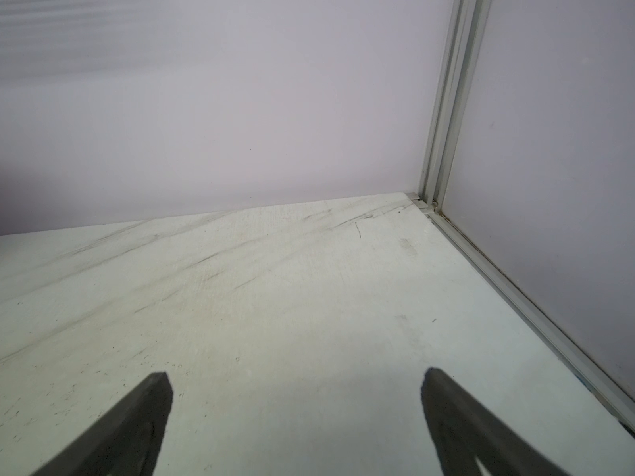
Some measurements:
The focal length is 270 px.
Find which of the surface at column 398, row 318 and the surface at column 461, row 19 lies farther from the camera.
Measured from the camera, the farther of the surface at column 398, row 318 and the surface at column 461, row 19 is the surface at column 461, row 19.
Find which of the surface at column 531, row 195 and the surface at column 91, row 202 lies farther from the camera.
Measured from the camera, the farther of the surface at column 531, row 195 and the surface at column 91, row 202 is the surface at column 91, row 202.
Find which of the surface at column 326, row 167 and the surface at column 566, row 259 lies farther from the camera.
Measured from the camera, the farther of the surface at column 326, row 167 and the surface at column 566, row 259 is the surface at column 326, row 167.
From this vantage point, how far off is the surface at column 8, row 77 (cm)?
Seen from the camera, the surface at column 8, row 77 lies at a depth of 30 cm.
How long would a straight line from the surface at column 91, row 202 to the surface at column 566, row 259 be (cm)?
From the surface at column 91, row 202 to the surface at column 566, row 259 it is 63 cm.
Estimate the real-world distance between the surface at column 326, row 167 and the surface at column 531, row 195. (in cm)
The 3D distance between the surface at column 326, row 167 and the surface at column 531, row 195 comes to 26 cm.
